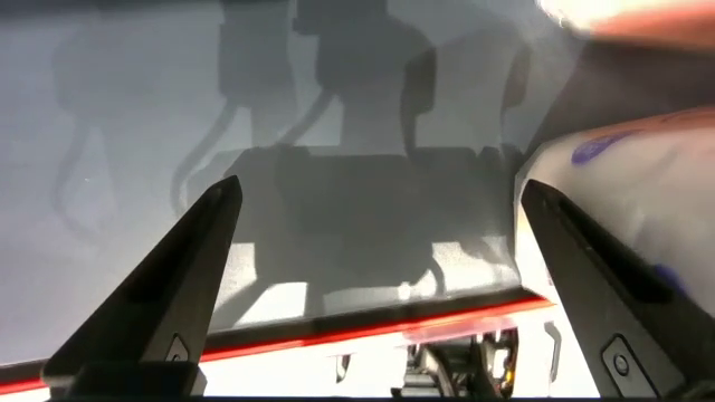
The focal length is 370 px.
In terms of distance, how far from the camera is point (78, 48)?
141 millimetres

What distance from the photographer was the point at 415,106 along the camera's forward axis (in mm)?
153

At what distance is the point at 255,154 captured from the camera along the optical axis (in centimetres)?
15.0

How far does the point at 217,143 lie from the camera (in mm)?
149

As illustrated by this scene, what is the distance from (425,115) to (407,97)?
10 millimetres

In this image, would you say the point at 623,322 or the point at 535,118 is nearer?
the point at 623,322

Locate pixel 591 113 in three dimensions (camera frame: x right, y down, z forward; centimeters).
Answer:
(10.0, -4.1, 15.8)

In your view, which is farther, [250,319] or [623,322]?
[250,319]

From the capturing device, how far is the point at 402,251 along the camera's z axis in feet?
0.524

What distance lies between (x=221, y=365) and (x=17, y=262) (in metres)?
0.090

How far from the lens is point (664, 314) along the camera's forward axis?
7.8 cm

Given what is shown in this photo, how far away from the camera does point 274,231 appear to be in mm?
155

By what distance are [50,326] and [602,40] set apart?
0.256 meters

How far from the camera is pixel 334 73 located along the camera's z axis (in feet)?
0.488

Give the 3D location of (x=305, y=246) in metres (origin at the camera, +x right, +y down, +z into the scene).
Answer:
(-0.022, 0.016, 0.156)

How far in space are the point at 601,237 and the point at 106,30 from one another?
18.3 cm

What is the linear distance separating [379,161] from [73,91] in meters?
0.123

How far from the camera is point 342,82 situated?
0.149m

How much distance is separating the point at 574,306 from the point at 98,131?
0.177 m

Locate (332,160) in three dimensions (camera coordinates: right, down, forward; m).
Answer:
(-0.011, -0.020, 0.153)
